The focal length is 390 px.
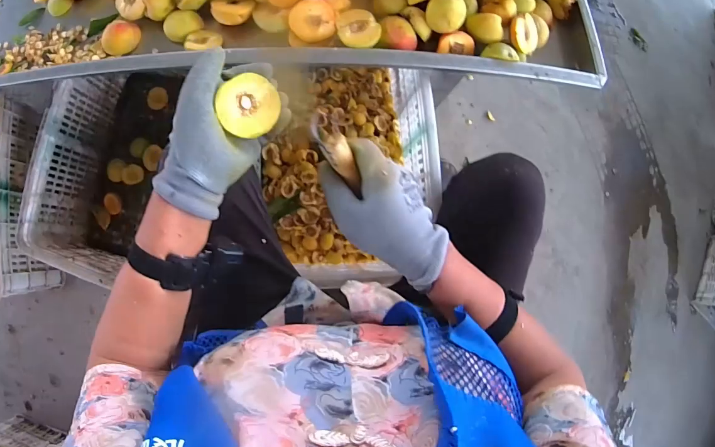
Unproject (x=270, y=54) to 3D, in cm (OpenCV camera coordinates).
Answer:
(-11.4, -23.0, 47.9)

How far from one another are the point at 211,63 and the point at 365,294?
312mm

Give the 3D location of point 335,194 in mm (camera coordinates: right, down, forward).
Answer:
(-20, -27, 351)

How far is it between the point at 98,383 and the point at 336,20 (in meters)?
0.51

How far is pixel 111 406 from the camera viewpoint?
0.23 metres

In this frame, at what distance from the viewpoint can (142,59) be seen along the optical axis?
17.86 inches

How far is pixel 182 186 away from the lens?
0.30 metres

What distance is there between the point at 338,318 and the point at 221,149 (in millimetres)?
223

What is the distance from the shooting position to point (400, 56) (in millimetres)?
479

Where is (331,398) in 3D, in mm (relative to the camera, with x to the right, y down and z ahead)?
(-13, 126, 258)

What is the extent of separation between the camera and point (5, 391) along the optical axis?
807mm

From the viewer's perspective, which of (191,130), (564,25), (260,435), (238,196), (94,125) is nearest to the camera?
(260,435)

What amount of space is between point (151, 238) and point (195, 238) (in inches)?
1.62

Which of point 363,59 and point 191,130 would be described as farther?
point 363,59

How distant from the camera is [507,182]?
0.47 metres

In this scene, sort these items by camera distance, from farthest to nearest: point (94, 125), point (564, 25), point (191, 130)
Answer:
point (94, 125) > point (564, 25) > point (191, 130)

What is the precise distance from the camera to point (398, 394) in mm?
266

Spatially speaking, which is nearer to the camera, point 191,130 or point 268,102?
point 191,130

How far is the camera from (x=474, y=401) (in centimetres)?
25.8

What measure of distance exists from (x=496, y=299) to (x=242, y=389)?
237 millimetres

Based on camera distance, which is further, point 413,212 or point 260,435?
point 413,212

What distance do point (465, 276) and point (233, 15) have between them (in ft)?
1.48

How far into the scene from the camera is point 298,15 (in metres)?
0.45
